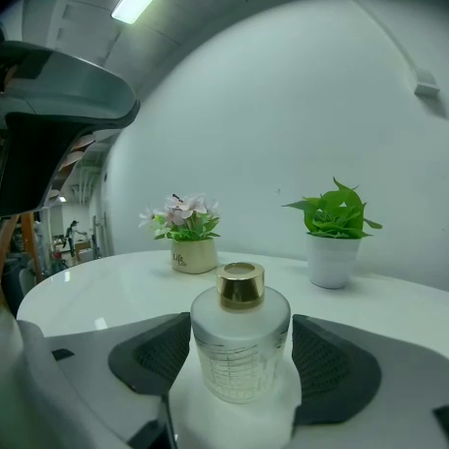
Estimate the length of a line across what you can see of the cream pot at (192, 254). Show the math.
Actual size ≈ 11.2 cm
Edge pixels: (172, 258), (217, 255)
Apparent size = sqrt((217 - 172)^2 + (258 - 255)^2) = 45 px
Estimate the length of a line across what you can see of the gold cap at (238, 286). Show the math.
Actual size ≈ 2.5 cm
Edge pixels: (216, 286), (264, 286)
Apparent size = 264 - 216 = 48 px
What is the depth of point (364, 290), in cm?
22.5
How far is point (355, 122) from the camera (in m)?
0.292
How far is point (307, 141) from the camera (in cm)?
38.2
